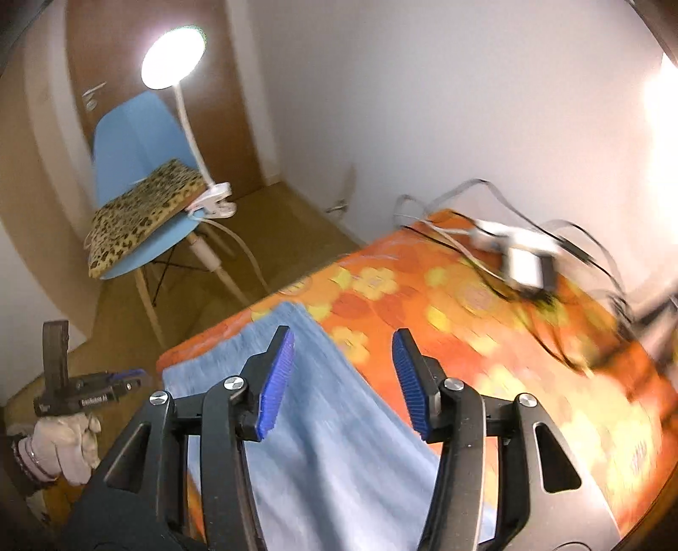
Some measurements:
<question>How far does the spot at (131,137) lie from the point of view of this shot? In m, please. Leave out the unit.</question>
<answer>0.552</answer>
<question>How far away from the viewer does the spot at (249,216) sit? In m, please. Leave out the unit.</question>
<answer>1.430</answer>
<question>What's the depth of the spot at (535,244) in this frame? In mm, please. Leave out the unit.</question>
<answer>322</answer>
